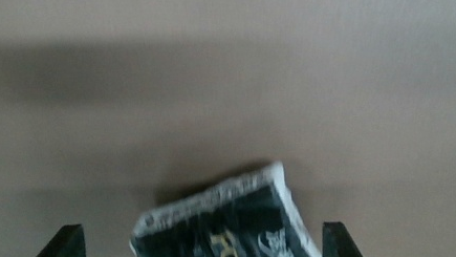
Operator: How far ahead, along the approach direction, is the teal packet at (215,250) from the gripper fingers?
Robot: 0.005 metres
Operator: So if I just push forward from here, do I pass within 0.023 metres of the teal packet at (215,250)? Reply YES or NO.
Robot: YES
